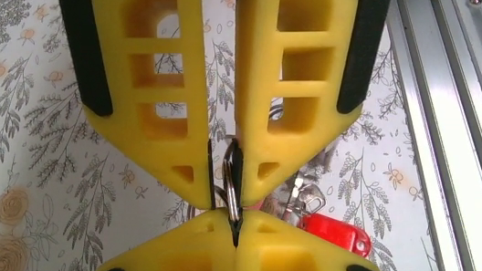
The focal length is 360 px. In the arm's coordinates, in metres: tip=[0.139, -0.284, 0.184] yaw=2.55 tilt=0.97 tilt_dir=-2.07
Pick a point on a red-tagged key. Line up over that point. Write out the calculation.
Red-tagged key: pixel (339, 233)
Going straight down, the gripper lands at: (270, 267)
Gap right in the picture ≈ 0.046 m
Gap up in the picture ≈ 0.019 m
Picture right, in the arm's axes = (cos(yaw), sin(yaw)) = (cos(2.55), sin(2.55)) = (-0.830, 0.558)
Picture up, in the arm's axes = (-sin(yaw), cos(yaw)) = (-0.558, -0.830)
Move = gap right × picture right + gap up × picture up = 0.046 × (-0.830, 0.558) + 0.019 × (-0.558, -0.830) = (-0.049, 0.010) m
Goal = tip + move = (0.139, -0.284) + (-0.049, 0.010) = (0.090, -0.274) m
Length of the move = √((-0.049)² + 0.010²) = 0.050 m
Lined up before the move (within 0.02 m)? 0.050 ≥ 0.02, so no
